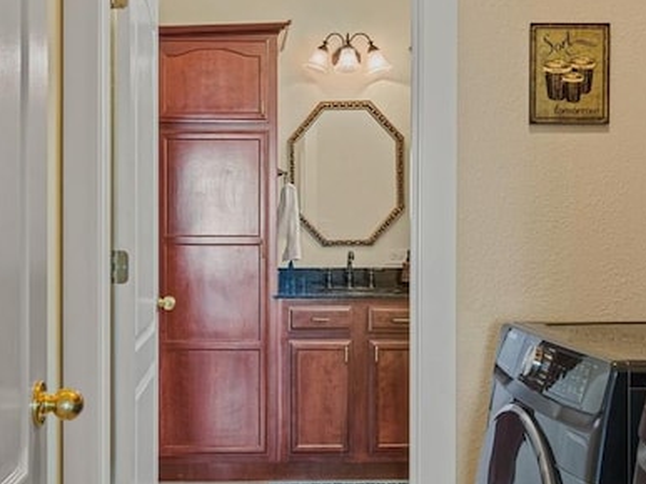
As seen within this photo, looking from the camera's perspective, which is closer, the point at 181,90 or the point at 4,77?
the point at 4,77

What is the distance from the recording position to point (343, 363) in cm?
416

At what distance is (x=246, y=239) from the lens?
13.7ft

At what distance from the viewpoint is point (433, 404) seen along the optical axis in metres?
2.13

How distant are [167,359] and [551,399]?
280 centimetres

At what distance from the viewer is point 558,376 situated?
1619 millimetres

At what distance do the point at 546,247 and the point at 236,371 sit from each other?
2273 millimetres

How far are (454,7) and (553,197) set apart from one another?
21.0 inches

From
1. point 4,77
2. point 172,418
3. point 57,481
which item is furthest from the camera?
point 172,418

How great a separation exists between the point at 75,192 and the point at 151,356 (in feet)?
2.83

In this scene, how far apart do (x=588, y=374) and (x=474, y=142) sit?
2.74 feet

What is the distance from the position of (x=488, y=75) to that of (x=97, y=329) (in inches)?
45.4

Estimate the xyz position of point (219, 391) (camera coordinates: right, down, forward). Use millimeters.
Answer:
(-502, 723, 4146)

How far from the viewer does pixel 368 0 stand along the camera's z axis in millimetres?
4797

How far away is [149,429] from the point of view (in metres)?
2.78

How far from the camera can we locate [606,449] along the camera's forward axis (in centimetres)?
140

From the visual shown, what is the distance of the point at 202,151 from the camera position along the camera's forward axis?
4.17m

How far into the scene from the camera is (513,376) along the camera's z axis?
187cm

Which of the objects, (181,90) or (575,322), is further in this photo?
(181,90)

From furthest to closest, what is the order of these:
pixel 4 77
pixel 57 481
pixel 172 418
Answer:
pixel 172 418
pixel 57 481
pixel 4 77

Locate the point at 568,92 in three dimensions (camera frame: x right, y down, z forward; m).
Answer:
(0.61, -0.37, 2.19)

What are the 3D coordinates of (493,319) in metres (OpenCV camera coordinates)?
(0.42, 0.19, 2.18)

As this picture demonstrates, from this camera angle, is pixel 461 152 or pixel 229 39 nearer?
pixel 461 152
